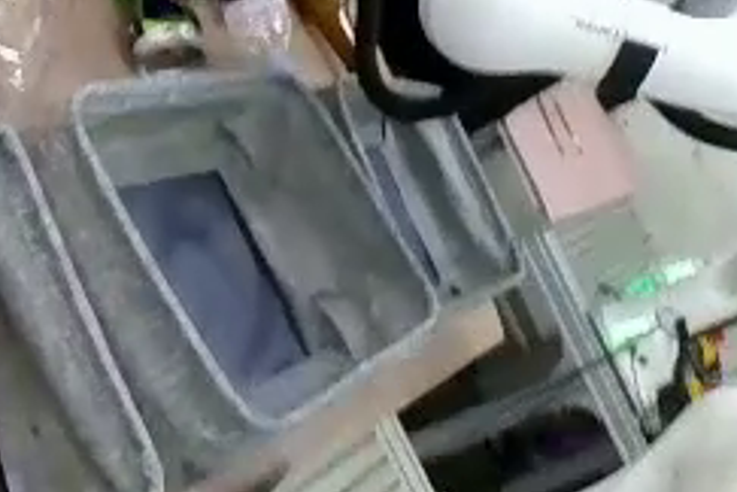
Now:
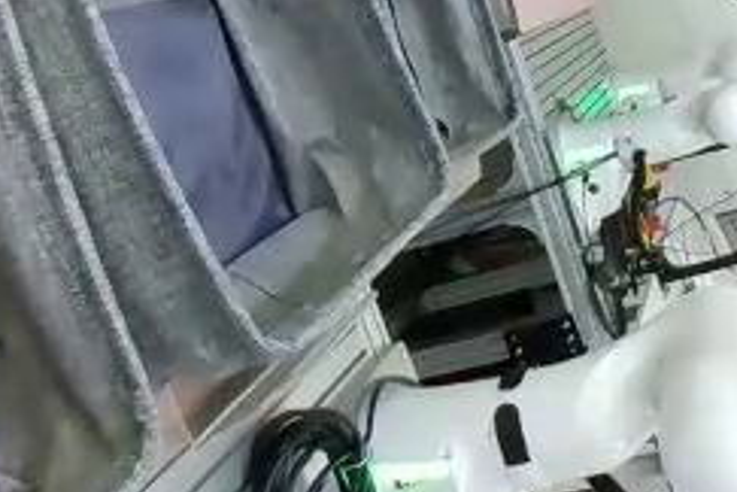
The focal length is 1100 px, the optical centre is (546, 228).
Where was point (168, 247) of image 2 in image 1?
[170, 346]
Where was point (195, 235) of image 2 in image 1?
[190, 333]
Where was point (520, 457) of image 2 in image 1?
out of view
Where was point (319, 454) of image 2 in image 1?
out of view
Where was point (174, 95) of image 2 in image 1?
[187, 255]
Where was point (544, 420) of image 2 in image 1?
out of view
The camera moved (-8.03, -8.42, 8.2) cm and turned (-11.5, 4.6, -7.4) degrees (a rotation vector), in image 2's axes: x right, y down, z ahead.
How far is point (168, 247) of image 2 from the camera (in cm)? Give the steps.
Match in image 1: (170, 346)
Lens distortion: too large to triangulate
Depth: about 45.3 cm
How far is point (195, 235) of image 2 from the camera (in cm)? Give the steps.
Match in image 1: (190, 333)
Lens distortion: too large to triangulate
Depth: about 45.1 cm
